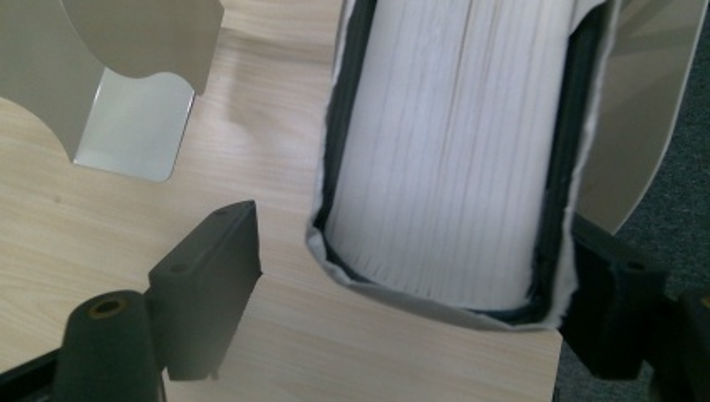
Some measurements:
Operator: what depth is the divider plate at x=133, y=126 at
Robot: 29.4 centimetres
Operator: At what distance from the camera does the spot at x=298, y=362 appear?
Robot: 25.7 centimetres
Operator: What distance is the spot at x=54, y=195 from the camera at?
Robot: 29.2 centimetres
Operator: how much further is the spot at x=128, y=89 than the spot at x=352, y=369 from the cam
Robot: 4.6 centimetres
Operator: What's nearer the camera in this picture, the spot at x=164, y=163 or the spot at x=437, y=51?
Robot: The spot at x=437, y=51
